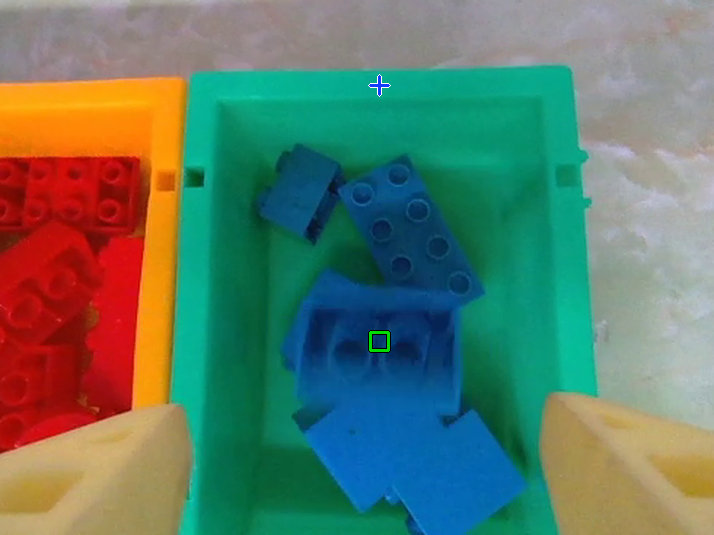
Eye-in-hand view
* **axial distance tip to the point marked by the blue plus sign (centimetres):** 10.6
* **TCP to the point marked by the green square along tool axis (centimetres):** 9.2
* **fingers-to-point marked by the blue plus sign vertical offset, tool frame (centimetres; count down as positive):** -3.2
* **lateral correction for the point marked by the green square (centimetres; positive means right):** +0.7
